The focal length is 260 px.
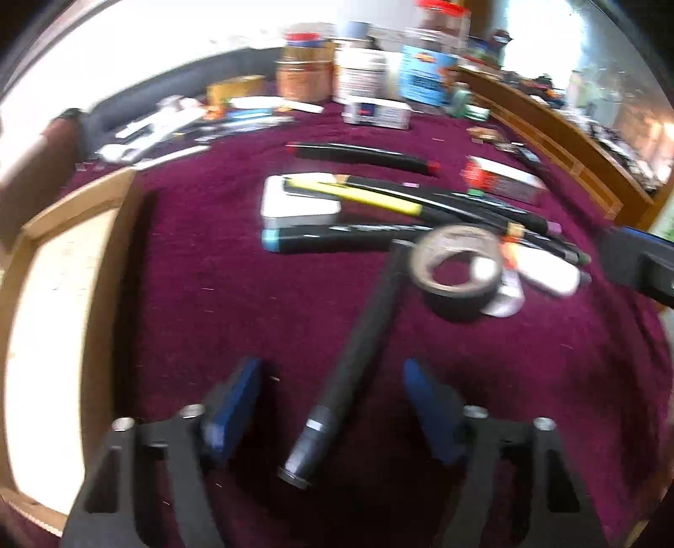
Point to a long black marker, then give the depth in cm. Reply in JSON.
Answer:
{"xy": [370, 321], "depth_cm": 12.8}

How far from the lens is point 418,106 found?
337 mm

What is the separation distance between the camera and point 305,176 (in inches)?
6.89

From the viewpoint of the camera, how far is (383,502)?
89 millimetres

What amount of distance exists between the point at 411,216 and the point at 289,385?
0.130 metres

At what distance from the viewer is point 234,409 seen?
7.6 centimetres

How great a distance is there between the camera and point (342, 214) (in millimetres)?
189

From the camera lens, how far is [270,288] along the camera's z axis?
0.152 m

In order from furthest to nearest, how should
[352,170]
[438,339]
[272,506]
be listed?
[352,170] → [438,339] → [272,506]

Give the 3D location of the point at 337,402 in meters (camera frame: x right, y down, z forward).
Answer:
(0.002, 0.049, 0.107)

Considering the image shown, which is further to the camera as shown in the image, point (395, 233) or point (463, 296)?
point (395, 233)

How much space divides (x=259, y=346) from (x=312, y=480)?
7.4 centimetres

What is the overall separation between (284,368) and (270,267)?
65 millimetres

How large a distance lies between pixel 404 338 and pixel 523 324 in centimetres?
9.2

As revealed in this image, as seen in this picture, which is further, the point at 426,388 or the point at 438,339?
the point at 438,339

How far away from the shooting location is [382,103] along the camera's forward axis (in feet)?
0.897

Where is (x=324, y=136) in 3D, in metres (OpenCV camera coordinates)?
(-0.009, -0.185, 0.270)

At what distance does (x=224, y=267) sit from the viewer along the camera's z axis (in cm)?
15.9

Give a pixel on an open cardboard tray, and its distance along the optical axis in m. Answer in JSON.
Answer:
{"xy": [113, 269], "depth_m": 0.126}
